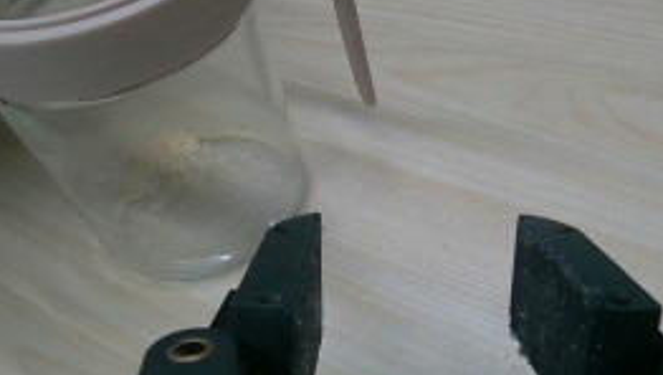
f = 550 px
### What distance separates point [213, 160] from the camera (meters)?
0.162 m from the camera.

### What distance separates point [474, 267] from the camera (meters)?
0.174 m from the camera.

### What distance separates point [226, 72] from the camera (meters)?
0.151 m from the camera.

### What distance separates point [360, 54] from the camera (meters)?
0.187 m from the camera.

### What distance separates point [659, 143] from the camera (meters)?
0.197 m from the camera.

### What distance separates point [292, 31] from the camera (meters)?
0.294 m from the camera.

